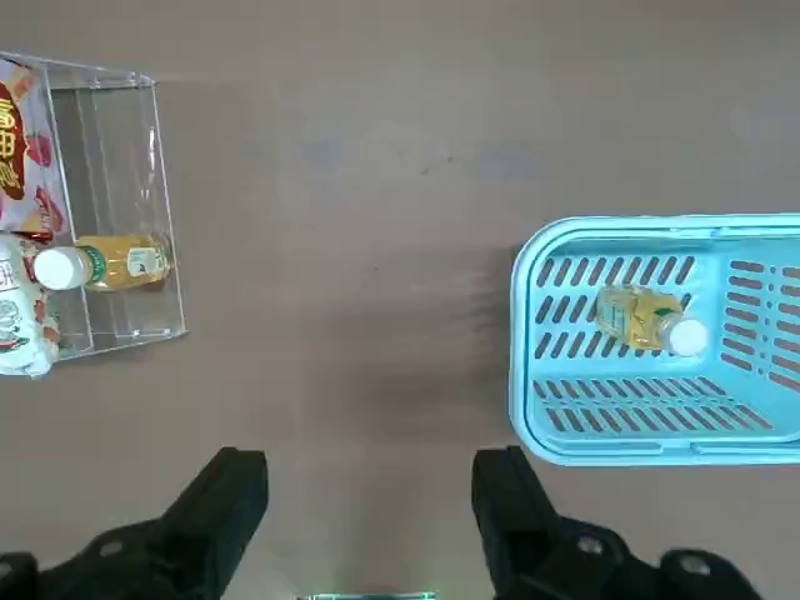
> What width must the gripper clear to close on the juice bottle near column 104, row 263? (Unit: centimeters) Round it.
~6 cm
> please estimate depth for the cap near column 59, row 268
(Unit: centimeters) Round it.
~45 cm
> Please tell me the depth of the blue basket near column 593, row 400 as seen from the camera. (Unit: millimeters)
~554 mm
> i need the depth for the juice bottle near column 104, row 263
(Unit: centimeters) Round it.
~49 cm
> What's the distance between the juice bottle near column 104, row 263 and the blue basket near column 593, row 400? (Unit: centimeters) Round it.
~55 cm
